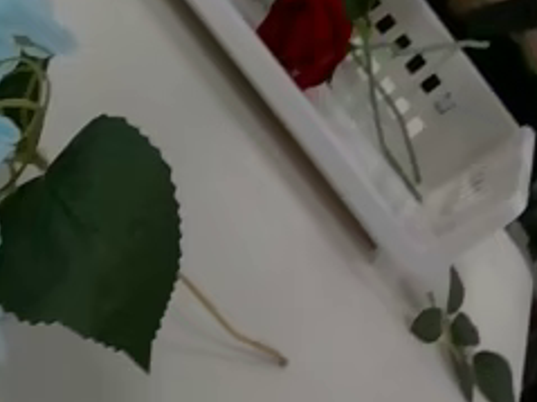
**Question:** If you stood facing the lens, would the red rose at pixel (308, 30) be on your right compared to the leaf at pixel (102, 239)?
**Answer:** no

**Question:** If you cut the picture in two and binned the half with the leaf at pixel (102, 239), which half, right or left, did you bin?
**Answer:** left

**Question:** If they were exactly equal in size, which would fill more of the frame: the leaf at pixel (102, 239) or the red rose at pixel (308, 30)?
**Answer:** the leaf

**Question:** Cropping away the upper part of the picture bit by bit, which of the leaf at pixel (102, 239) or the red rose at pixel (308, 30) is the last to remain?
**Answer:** the leaf

